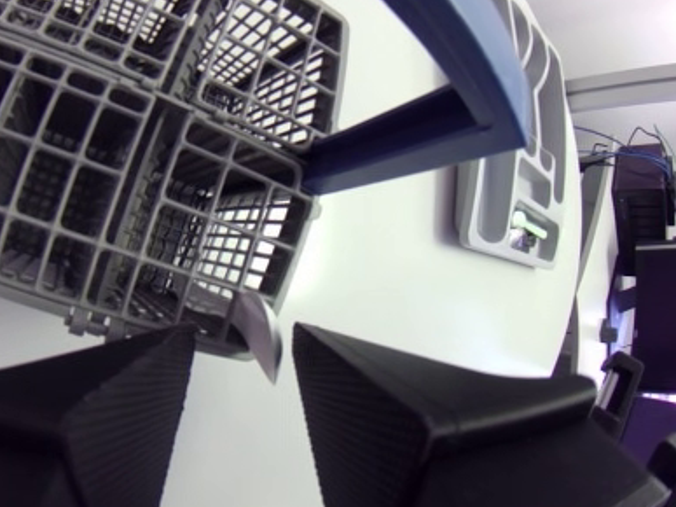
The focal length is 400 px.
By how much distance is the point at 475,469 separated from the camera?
0.138 feet

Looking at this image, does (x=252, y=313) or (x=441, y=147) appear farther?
(x=252, y=313)

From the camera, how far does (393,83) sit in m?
0.35

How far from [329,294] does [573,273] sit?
667mm

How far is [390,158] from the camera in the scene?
10.3 centimetres

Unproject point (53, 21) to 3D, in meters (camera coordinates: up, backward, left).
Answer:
(0.071, -0.081, 0.082)

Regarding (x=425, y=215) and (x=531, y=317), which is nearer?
(x=425, y=215)

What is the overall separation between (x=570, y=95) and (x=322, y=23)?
0.84 meters

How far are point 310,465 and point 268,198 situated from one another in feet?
0.89

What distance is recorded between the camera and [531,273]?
22.30 inches

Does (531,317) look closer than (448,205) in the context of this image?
No

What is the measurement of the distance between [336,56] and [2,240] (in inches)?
5.57

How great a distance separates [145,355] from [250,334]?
0.06 meters

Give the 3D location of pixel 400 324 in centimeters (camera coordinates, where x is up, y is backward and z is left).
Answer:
(-6.6, -36.5, -6.0)

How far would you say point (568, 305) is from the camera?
2.368 feet

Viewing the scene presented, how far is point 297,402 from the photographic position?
0.30 meters

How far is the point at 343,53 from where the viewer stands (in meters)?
0.15

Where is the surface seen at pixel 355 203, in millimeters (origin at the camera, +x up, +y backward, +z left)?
(40, -321, -15)

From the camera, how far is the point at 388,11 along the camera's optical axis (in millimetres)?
348

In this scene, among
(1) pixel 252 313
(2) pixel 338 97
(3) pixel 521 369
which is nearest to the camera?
(1) pixel 252 313

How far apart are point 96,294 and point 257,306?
49mm

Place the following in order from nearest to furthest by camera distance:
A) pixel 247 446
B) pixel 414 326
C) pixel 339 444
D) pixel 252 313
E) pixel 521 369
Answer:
pixel 339 444
pixel 252 313
pixel 247 446
pixel 414 326
pixel 521 369

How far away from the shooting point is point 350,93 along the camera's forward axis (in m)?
0.32
